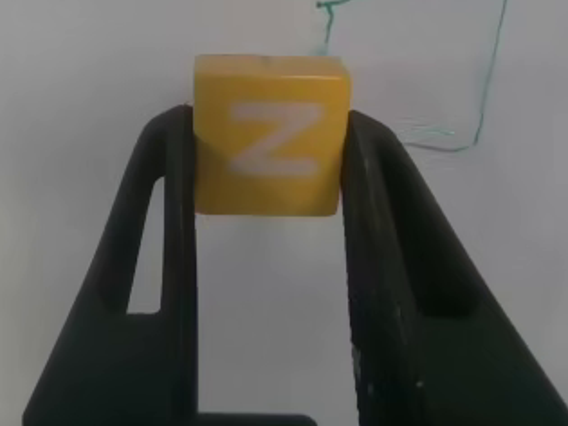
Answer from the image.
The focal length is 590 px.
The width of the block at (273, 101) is 2.9 centimeters.
